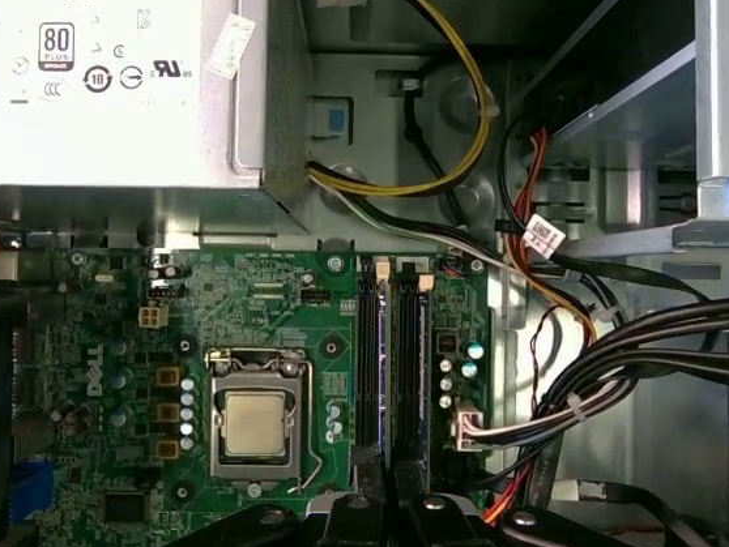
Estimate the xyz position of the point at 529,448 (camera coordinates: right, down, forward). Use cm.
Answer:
(6.7, 7.1, 21.4)

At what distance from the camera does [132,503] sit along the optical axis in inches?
10.29

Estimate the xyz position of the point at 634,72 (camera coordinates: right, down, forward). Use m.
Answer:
(0.090, -0.067, 0.172)

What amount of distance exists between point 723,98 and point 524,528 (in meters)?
0.11

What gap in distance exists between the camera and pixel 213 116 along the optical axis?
4.90 inches

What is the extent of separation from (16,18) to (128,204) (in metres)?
0.06

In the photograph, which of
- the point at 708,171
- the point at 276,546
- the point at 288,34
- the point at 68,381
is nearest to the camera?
the point at 276,546

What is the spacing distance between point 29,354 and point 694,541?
333 millimetres

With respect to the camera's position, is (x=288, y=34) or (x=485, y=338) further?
(x=485, y=338)

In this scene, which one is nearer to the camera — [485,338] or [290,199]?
[290,199]

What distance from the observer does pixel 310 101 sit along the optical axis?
27.0 cm

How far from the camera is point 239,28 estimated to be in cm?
12.5

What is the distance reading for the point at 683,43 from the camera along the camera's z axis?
0.14m

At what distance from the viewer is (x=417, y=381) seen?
0.840 ft

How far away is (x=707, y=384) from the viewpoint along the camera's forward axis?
29.0 cm

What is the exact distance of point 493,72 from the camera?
273 mm

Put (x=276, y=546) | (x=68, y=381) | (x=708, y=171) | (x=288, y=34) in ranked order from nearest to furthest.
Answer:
(x=276, y=546) < (x=708, y=171) < (x=288, y=34) < (x=68, y=381)

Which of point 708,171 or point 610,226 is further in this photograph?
point 610,226

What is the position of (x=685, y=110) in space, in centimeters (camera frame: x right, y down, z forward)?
(10.6, -5.4, 17.2)

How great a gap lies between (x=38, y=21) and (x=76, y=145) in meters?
0.03

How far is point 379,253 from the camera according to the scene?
0.876 feet

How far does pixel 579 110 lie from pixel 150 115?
0.16m

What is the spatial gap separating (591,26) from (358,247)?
144 millimetres
